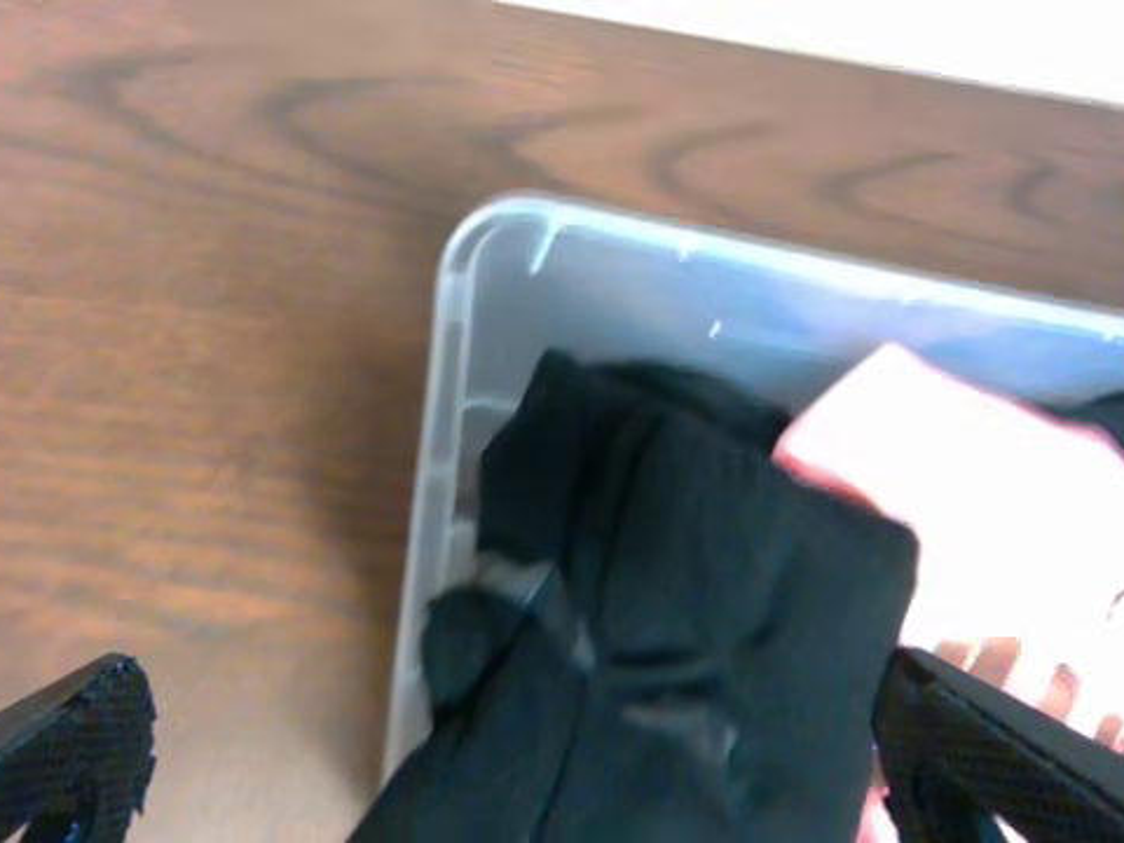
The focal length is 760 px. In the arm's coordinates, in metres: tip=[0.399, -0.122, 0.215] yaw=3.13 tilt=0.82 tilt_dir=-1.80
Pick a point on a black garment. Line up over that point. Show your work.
Black garment: at (504, 752)
Where the gripper would land: (363, 692)
Gap right in the image ≈ 0.021 m
Gap up in the image ≈ -0.013 m
Image right, in the arm's axes = (cos(yaw), sin(yaw)) = (cos(3.13), sin(3.13)) = (-1.000, 0.012)
Image up, in the arm's axes = (-sin(yaw), cos(yaw)) = (-0.012, -1.000)
Move = gap right * image right + gap up * image up = 0.021 * (-1.000, 0.012) + (-0.013) * (-0.012, -1.000) = (-0.021, 0.013) m
New position = tip + move = (0.399, -0.122) + (-0.021, 0.013) = (0.378, -0.109) m
Distance to move = sqrt((-0.021)^2 + 0.013^2) = 0.025 m
Already lined up (within 0.02 m)? 0.025 >= 0.02, so no
